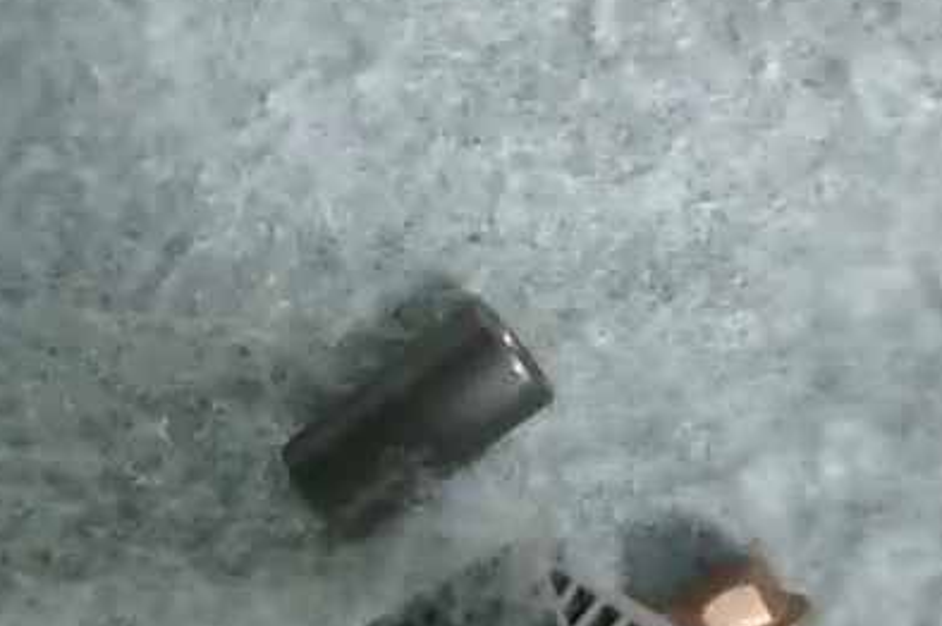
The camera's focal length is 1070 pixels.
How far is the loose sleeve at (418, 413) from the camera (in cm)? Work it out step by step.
Actual span ≈ 3.5 cm
Edge pixels: (305, 498), (518, 339)
Span in pixels = √((518 - 305)² + (498 - 339)²) = 266 px
Depth = focal length · actual span / span in pixels = 1070 · 3.5 / 266 = 14.1 cm
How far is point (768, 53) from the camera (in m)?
0.149
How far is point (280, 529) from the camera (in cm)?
15.5
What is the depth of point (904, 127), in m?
0.147
